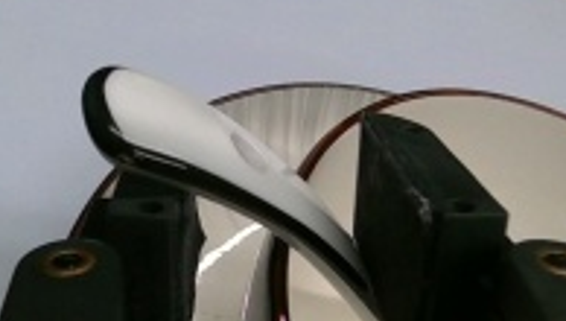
<question>How much more depth does point (68,100) have than the bowl at (552,196), in cm? Just the number.</question>
<answer>4.7</answer>
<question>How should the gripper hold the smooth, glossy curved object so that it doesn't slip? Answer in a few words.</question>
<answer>Firmly, between both jaws</answer>
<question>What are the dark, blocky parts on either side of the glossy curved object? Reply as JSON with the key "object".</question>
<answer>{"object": "gripper jaws"}</answer>
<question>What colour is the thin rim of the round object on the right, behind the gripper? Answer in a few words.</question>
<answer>Reddish brown</answer>
